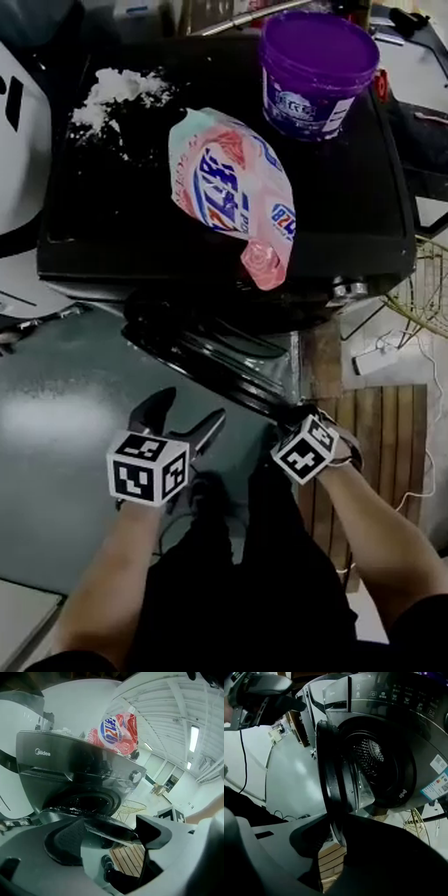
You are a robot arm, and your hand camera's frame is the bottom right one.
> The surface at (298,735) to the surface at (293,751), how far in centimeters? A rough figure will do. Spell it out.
Forty-eight centimetres.
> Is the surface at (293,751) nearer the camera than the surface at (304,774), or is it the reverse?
The surface at (304,774).
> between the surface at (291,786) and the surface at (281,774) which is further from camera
The surface at (281,774).
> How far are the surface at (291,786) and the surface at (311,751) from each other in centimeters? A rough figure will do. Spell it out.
Seventy centimetres.
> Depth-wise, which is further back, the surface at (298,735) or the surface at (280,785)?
The surface at (298,735).
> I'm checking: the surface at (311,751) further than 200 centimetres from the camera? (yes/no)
No.
